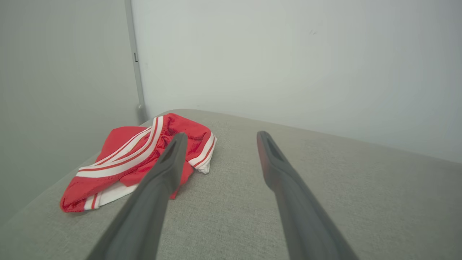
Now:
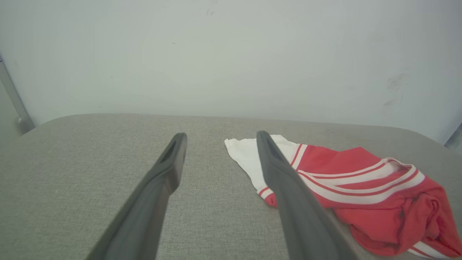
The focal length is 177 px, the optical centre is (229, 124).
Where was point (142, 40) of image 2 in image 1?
[246, 54]
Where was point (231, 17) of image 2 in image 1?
[333, 37]
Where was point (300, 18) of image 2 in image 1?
[408, 42]
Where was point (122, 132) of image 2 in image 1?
[230, 127]
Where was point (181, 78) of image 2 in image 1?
[272, 89]
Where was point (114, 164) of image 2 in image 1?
[232, 151]
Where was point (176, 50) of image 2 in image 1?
[273, 64]
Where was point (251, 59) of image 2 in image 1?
[346, 78]
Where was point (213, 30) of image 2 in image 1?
[312, 49]
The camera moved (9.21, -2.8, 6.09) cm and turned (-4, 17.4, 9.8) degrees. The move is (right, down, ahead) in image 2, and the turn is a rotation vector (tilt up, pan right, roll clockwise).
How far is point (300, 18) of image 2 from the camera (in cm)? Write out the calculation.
In image 1: (408, 42)
Lens distortion: too large to triangulate
Depth by eye ≈ 53.0 cm
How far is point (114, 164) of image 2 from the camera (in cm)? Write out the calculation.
In image 1: (232, 151)
Lens distortion: small
Without the rotation = (232, 151) rotated by (4, -17.4, -9.8) degrees = (181, 143)
Disparity in x = 181 − 114 = 67 px
Pixels from centre = 181 − 229 = -48 px
Depth = (focal length × move right − pixels from centre × move ahead) / disparity = (177 × 9.21 − (-48) × 6.09) / 67 = (1630.17 − (-292.32)) / 67 = 1922.49 / 67 = 28.7 cm
